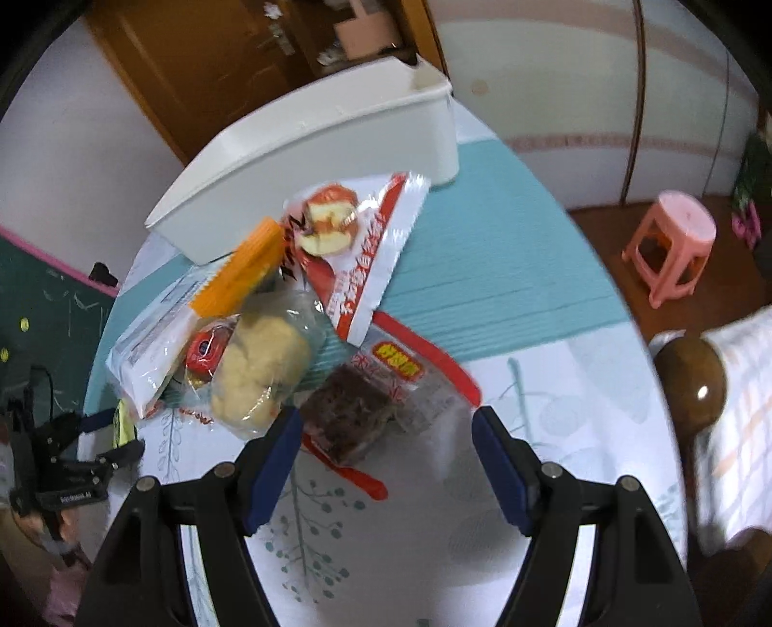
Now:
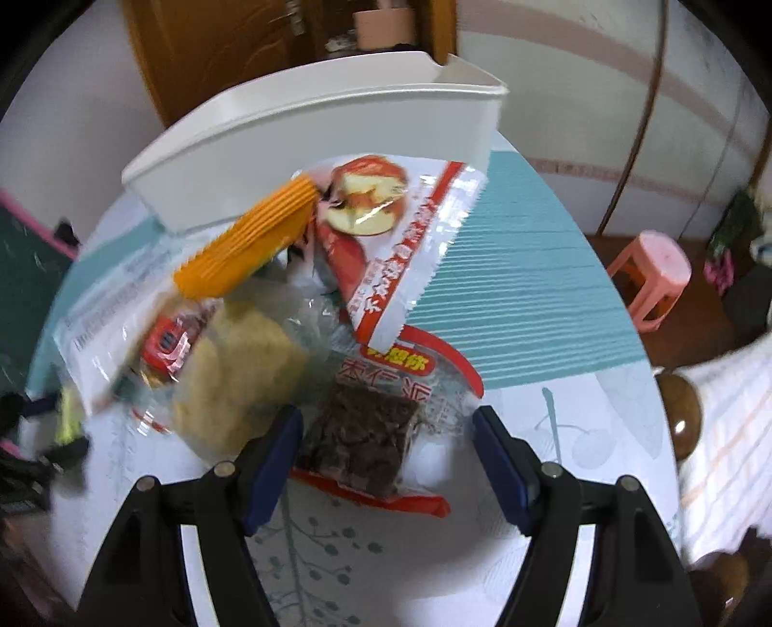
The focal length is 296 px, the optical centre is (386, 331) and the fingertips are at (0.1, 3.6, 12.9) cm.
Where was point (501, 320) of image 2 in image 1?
[468, 301]
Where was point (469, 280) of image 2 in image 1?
[438, 270]
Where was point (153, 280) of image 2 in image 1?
[185, 306]
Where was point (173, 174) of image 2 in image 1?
[188, 217]
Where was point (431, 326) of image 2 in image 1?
[404, 314]
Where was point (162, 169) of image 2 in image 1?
[178, 214]
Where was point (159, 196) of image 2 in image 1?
[180, 237]
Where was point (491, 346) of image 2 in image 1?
[459, 325]
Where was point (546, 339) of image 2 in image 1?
[514, 313]
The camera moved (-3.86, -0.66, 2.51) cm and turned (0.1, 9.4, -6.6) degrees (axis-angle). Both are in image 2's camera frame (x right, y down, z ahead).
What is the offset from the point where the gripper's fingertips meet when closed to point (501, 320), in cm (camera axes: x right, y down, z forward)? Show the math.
In image 1: (468, 301)
Lens distortion: small
With the camera's turn undone = (468, 301) rotated by (-0.1, -9.4, 6.6) degrees = (420, 309)
Disparity in x = 420 - 501 = -81 px
Pixels from centre = 420 - 386 = 34 px
Depth = (focal length × move right - pixels from centre × move ahead) / disparity = (296 × (-3.86) - 34 × 2.51) / (-81) = (-1142.56 - 85.34) / (-81) = -1227.9 / (-81) = 15.2 cm
Right of the camera ≈ 6.2 cm
Down from the camera ≈ -0.6 cm
From the fingertips = (right, down, depth) - fingertips = (6.2, -0.6, 15.2) - (0.1, 3.6, 12.9) = (6.1, -4.2, 2.3) cm
Between the fingers? no
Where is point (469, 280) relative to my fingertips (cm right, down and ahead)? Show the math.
In image 1: (438, 270)
Lens distortion: small
With the camera's turn undone = (438, 270) rotated by (-0.1, -9.4, 6.6) degrees = (395, 275)
Disparity in x = 395 - 469 = -74 px
Pixels from centre = 395 - 386 = 9 px
Depth = (focal length × move right - pixels from centre × move ahead) / disparity = (296 × (-3.86) - 9 × 2.51) / (-74) = (-1142.56 - 22.59) / (-74) = -1165.15 / (-74) = 15.7 cm
Right of the camera ≈ 4.6 cm
Down from the camera ≈ -2.8 cm
From the fingertips = (right, down, depth) - fingertips = (4.6, -2.8, 15.7) - (0.1, 3.6, 12.9) = (4.5, -6.4, 2.8) cm
Between the fingers? no
